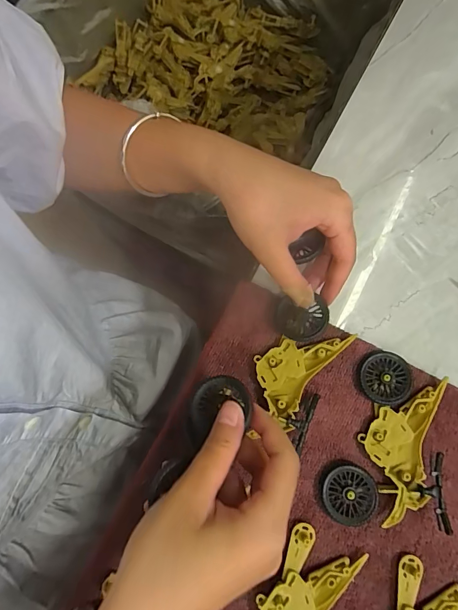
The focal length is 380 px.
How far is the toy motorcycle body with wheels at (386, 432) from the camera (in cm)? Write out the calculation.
Edges: (386, 351), (386, 528)
True span ≈ 12.2 cm
Apparent span = 528 - 351 = 177 px
Depth = focal length · true span / apparent span = 380 · 12.2 / 177 = 26.2 cm
